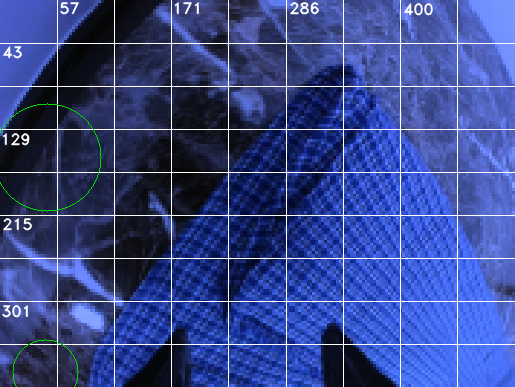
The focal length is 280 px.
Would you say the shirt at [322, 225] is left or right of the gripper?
right
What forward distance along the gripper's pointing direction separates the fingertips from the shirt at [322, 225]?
approximately 3.2 centimetres
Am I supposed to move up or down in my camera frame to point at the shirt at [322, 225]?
up
